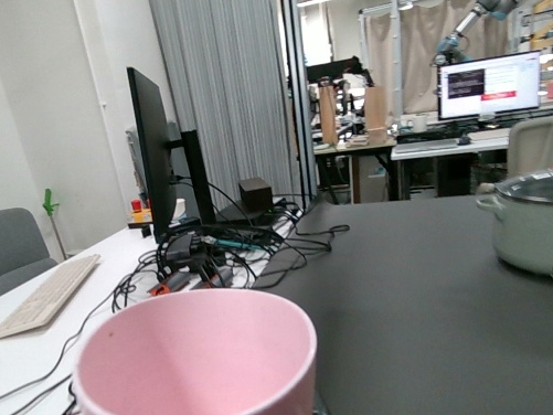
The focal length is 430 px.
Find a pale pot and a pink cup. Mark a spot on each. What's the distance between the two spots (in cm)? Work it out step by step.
Pale pot: at (546, 221), depth ~ 68.9 cm
Pink cup: at (198, 397), depth ~ 15.6 cm
Gap across the image ~ 52.7 cm
Depth gap = 68.9 - 15.6 = 53.3 cm
Distance = sqrt(gap across the image**2 + depth gap**2) = sqrt(52.7**2 + 53.3**2) = 75.0 cm
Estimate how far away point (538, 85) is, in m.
2.441
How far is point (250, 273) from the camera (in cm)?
98.5
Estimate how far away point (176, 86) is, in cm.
268.3
